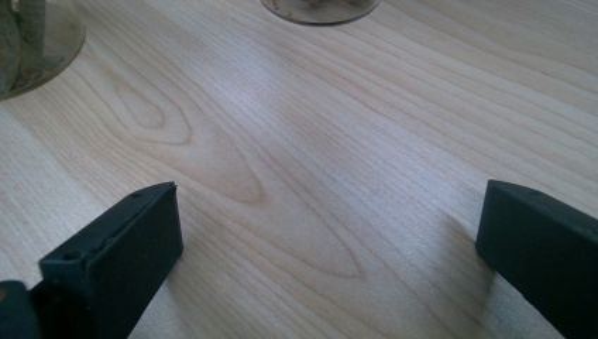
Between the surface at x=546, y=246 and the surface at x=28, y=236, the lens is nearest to the surface at x=546, y=246.
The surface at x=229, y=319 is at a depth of 8.6 centimetres.
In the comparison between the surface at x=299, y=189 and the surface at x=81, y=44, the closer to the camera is the surface at x=299, y=189.
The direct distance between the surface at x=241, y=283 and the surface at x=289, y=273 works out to 1.4 centimetres.
